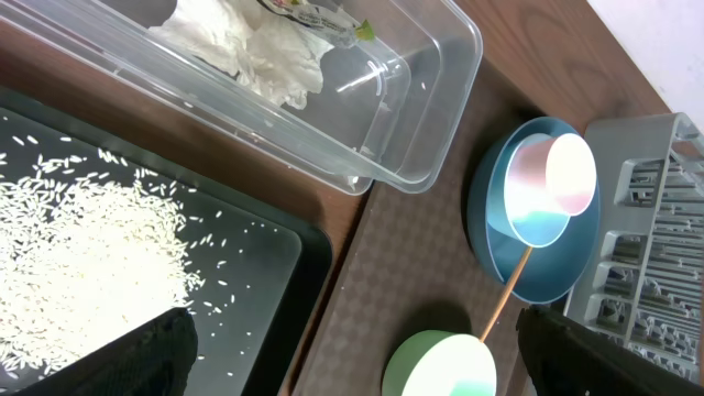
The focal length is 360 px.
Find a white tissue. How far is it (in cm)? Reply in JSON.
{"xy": [257, 45], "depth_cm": 24.0}
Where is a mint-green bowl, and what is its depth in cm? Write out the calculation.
Position in the image: (441, 363)
Opposite edges: (388, 363), (494, 363)
Size in pixels = 494 - 388 = 106 px
Real size ≈ 10.5 cm
Depth = focal length * real size / size in pixels = 360 * 10.5 / 106 = 35.7 cm
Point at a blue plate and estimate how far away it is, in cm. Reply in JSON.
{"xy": [553, 270], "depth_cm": 42.6}
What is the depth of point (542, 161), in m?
0.323
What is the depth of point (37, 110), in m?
0.210
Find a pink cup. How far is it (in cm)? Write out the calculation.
Position in the image: (551, 177)
Opposite edges: (509, 168), (596, 177)
Size in pixels = sqrt((596 - 509)^2 + (177 - 168)^2) = 87 px
Real size ≈ 8.4 cm
Depth = focal length * real size / size in pixels = 360 * 8.4 / 87 = 34.8 cm
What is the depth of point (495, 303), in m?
0.419
